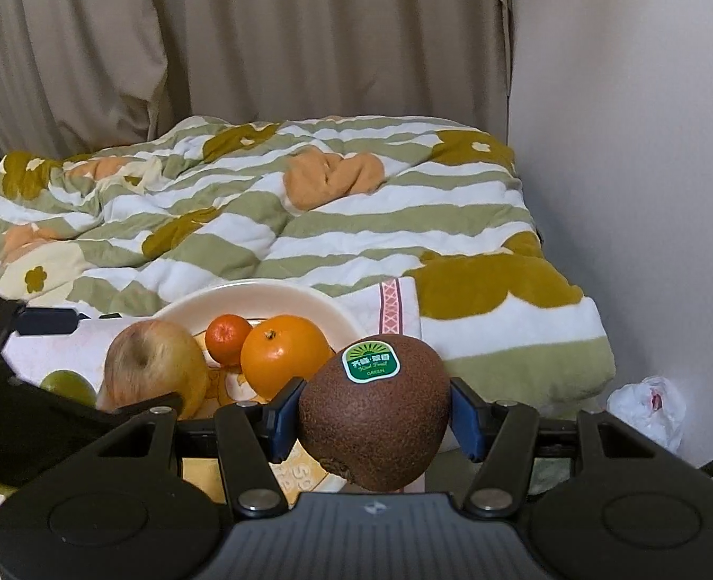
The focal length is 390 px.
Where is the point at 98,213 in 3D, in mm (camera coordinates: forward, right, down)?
(862, -676, -198)

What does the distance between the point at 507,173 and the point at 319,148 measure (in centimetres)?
44.9

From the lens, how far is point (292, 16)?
1.034 meters

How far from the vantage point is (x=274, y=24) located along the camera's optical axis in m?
1.055

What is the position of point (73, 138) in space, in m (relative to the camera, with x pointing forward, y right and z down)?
(1.157, -1.100, -0.580)

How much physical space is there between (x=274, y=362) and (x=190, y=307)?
0.357 feet

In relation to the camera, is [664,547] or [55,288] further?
[55,288]

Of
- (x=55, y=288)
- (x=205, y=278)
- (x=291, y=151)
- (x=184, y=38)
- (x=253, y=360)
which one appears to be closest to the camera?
(x=253, y=360)

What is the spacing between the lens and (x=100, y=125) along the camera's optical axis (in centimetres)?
113.9

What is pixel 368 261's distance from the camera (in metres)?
0.575

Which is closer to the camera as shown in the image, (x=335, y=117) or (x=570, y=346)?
(x=570, y=346)

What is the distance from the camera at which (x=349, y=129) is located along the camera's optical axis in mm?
1078

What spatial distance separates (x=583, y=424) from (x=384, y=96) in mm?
1353

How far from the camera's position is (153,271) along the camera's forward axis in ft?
1.998

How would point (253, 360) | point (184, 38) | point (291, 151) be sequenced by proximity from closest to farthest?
point (253, 360) → point (291, 151) → point (184, 38)

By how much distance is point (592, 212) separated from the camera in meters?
0.703

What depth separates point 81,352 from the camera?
1.004 ft

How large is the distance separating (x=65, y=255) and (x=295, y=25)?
955 mm

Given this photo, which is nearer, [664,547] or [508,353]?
[664,547]

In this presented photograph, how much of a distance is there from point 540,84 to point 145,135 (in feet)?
4.324

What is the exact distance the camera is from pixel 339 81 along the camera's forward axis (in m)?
1.192

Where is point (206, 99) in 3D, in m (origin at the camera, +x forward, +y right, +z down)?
(1.218, -0.535, -0.669)

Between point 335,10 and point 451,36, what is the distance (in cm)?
38.1
